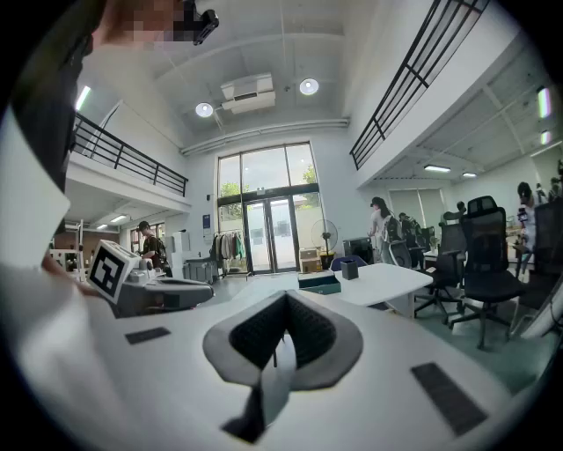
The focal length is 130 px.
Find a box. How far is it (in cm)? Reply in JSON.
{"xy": [323, 282], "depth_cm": 81.2}
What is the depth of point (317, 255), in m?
3.646
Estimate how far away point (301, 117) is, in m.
4.156
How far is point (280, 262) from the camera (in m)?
4.172
